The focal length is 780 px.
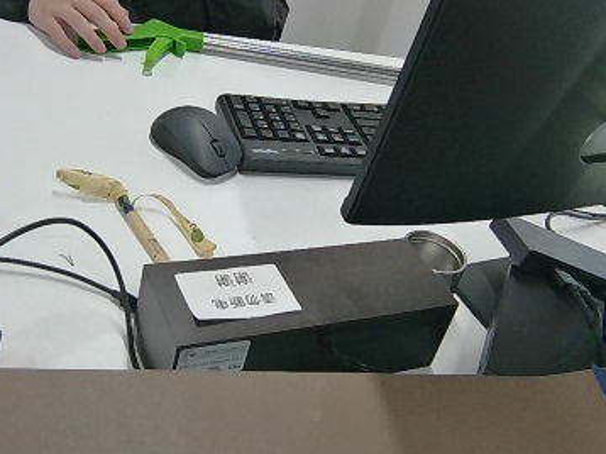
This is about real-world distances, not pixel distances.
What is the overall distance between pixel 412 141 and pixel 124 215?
0.30 metres

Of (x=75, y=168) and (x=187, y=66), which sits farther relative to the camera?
(x=187, y=66)

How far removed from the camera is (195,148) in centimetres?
77.4

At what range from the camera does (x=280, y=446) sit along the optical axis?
414 millimetres

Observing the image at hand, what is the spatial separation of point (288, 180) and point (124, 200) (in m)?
0.18

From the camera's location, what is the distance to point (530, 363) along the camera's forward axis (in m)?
0.62

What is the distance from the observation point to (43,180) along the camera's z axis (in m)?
0.70

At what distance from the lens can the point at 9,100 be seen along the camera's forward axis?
795mm

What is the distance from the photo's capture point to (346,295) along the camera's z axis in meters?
0.58

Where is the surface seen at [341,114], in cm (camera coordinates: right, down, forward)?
(4.4, -13.2, 91.3)

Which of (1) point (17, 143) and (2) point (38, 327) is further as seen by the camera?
(1) point (17, 143)

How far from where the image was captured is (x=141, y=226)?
0.69 meters

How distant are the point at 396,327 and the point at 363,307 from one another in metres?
0.03

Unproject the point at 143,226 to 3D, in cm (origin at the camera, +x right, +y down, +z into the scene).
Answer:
(-14.1, -0.1, 68.6)

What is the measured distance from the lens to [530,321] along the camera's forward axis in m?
0.66

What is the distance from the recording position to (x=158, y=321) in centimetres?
53.0

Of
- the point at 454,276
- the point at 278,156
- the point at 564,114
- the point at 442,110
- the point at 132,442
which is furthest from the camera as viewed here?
the point at 278,156

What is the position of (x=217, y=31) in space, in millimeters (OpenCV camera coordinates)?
(-129, -295, 1158)

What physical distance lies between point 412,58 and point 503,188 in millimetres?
156

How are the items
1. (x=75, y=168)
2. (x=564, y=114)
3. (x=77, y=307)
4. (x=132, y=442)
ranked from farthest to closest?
(x=75, y=168) → (x=77, y=307) → (x=564, y=114) → (x=132, y=442)

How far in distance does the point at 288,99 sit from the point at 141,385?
0.56m

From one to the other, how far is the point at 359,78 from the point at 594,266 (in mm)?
430

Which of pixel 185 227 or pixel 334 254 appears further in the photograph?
pixel 185 227
